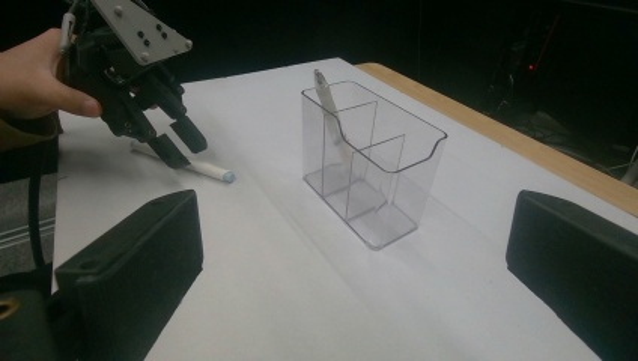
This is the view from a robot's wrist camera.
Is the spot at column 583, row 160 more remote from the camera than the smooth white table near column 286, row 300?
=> yes
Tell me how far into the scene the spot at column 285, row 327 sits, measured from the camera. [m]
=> In this image, the depth of the spot at column 285, row 327 is roughly 0.231 meters.
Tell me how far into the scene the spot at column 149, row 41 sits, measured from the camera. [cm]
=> Measured from the camera, the spot at column 149, row 41 is 27.0 centimeters away.
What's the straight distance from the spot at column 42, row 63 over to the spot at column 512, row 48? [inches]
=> The vector from the spot at column 42, row 63 to the spot at column 512, row 48 has a length of 77.7 inches.
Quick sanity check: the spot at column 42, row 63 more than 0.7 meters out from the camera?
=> no
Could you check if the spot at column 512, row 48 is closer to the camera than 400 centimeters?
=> yes
